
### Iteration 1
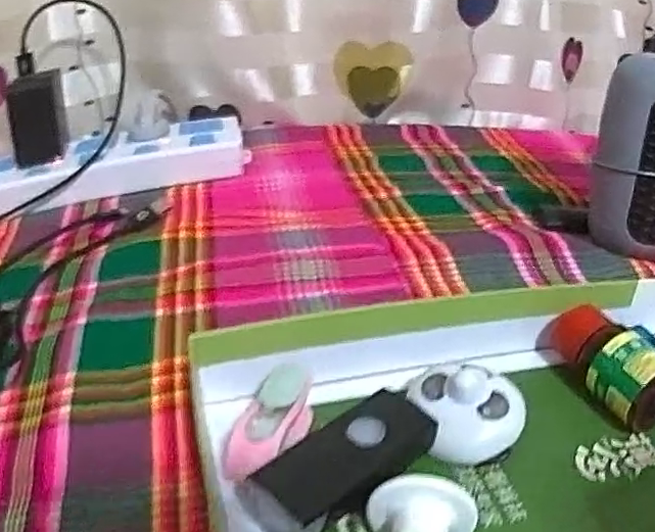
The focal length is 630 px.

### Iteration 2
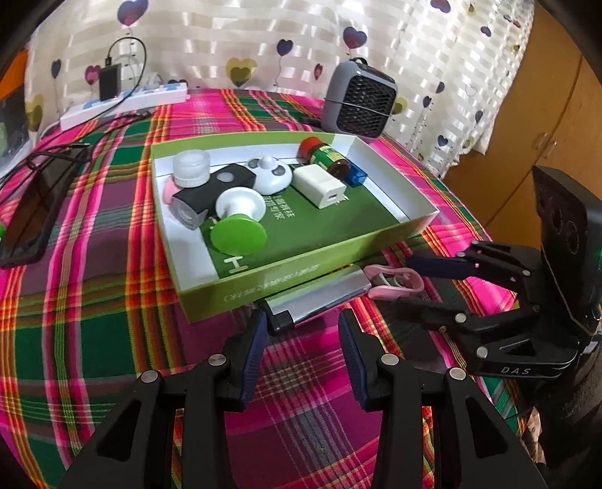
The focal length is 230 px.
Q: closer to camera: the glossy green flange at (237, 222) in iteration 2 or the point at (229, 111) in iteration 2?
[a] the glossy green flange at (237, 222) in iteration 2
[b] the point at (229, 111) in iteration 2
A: a
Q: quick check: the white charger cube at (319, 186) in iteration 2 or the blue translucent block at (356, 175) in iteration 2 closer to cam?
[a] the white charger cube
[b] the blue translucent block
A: a
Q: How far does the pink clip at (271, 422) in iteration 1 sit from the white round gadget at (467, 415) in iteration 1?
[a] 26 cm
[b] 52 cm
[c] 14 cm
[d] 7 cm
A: d
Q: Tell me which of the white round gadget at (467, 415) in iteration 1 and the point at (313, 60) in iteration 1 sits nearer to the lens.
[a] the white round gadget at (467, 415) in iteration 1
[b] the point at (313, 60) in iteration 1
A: a
